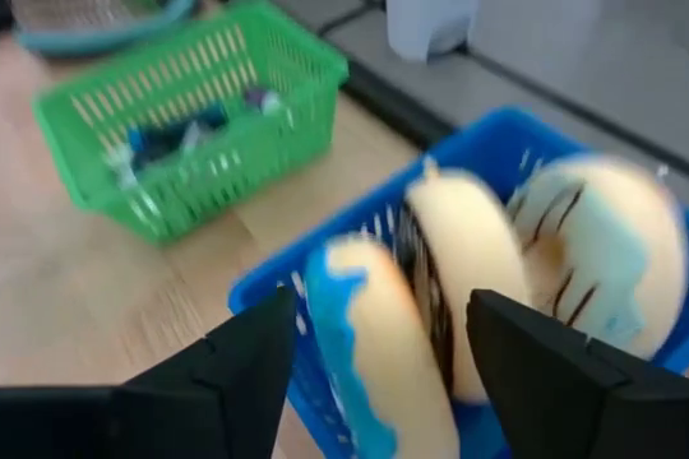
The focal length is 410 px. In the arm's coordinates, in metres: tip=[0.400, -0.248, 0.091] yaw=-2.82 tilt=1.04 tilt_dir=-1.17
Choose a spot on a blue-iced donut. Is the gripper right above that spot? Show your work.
Blue-iced donut: at (369, 344)
Where the gripper would land: (380, 306)
Error right in the image ≈ -0.004 m
Error up in the image ≈ -0.009 m
Image right, in the arm's axes = (cos(yaw), sin(yaw)) = (cos(-2.82), sin(-2.82)) = (-0.949, -0.316)
Image up, in the arm's axes = (-sin(yaw), cos(yaw)) = (0.316, -0.949)
Move = error right * image right + error up * image up = -0.004 * (-0.949, -0.316) + (-0.009) * (0.316, -0.949) = (0.001, 0.010) m
Goal = tip + move = (0.400, -0.248) + (0.001, 0.010) = (0.401, -0.238) m
Distance to move = sqrt(0.001^2 + 0.010^2) = 0.010 m
Lined up (within 0.02 m)? 0.010 < 0.02, so yes
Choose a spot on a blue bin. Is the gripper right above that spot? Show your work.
Blue bin: at (511, 145)
Where the gripper would land: (380, 306)
Error right in the image ≈ 0.062 m
Error up in the image ≈ 0.094 m
Image right, in the arm's axes = (cos(yaw), sin(yaw)) = (cos(-2.82), sin(-2.82)) = (-0.949, -0.316)
Image up, in the arm's axes = (-sin(yaw), cos(yaw)) = (0.316, -0.949)
Move = error right * image right + error up * image up = 0.062 * (-0.949, -0.316) + 0.094 * (0.316, -0.949) = (-0.029, -0.109) m
Goal = tip + move = (0.400, -0.248) + (-0.029, -0.109) = (0.371, -0.357) m
Distance to move = sqrt((-0.029)^2 + (-0.109)^2) = 0.113 m
Lined up (within 0.02 m)? 0.113 >= 0.02, so no
